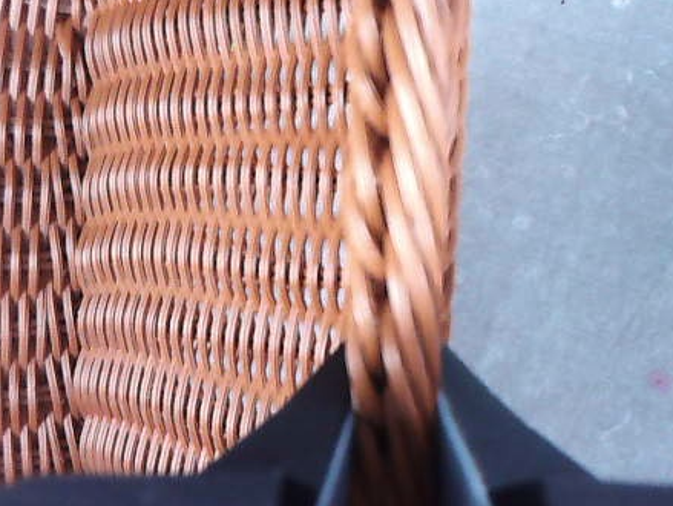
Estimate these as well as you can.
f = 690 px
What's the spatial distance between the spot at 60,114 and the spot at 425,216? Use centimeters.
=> 20.3 centimeters
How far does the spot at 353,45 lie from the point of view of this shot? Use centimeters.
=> 10.3 centimeters
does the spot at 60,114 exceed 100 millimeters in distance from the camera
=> yes
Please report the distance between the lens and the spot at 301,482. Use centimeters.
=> 7.9 centimeters
